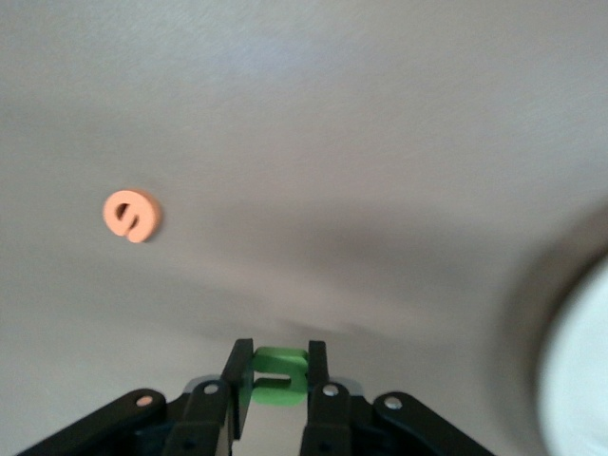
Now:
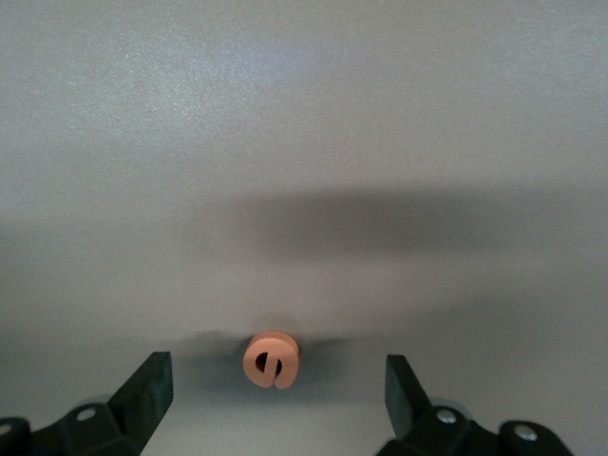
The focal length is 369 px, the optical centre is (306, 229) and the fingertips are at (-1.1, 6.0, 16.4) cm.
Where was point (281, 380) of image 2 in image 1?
[133, 234]
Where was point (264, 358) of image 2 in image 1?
[125, 208]
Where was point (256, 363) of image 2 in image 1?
[117, 209]
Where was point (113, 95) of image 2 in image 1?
out of view
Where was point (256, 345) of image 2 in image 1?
[124, 194]
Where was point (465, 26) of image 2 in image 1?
out of view
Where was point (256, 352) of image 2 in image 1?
[121, 200]
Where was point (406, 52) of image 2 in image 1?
out of view
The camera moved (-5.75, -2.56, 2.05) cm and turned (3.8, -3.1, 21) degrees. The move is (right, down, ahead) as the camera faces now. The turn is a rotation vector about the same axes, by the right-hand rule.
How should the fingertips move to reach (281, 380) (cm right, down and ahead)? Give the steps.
In image 1: (133, 234)
Lens distortion: small
With the camera's turn undone = (133, 234) rotated by (-3.8, 3.1, -21) degrees = (172, 315)
Disparity in x = 172 - 281 = -109 px
Pixels from centre = 172 - 306 = -134 px
Depth = (focal length * move right - pixels from centre * move ahead) / disparity = (369 * (-5.75) - (-134) * 2.05) / (-109) = (-2121.75 - (-274.7)) / (-109) = -1847.05 / (-109) = 16.9 cm
Right of the camera = (x - centre x) * depth / focal length = (281 - 306) * 16.9 / 369 = -1.1 cm
Down from the camera = (y - centre y) * depth / focal length = (380 - 229) * 16.9 / 369 = 6.9 cm
Offset = (right, down, depth) - fingertips = (-1.1, 6.9, 16.9) - (-1.1, 6.0, 16.4) = (0.0, 0.9, 0.5) cm
If I closed now, would that point be between the fingertips? maybe
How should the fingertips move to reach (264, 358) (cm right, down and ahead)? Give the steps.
In image 1: (125, 208)
Lens distortion: small
With the camera's turn undone = (125, 208) rotated by (-3.8, 3.1, -21) degrees = (157, 293)
Disparity in x = 157 - 264 = -107 px
Pixels from centre = 157 - 306 = -149 px
Depth = (focal length * move right - pixels from centre * move ahead) / disparity = (369 * (-5.75) - (-149) * 2.05) / (-107) = (-2121.75 - (-305.45)) / (-107) = -1816.3 / (-107) = 17.0 cm
Right of the camera = (x - centre x) * depth / focal length = (264 - 306) * 17.0 / 369 = -1.9 cm
Down from the camera = (y - centre y) * depth / focal length = (358 - 229) * 17.0 / 369 = 5.9 cm
Offset = (right, down, depth) - fingertips = (-1.9, 5.9, 17.0) - (-1.1, 6.0, 16.4) = (-0.8, -0.1, 0.6) cm
If I closed now, would that point be between the fingertips? maybe
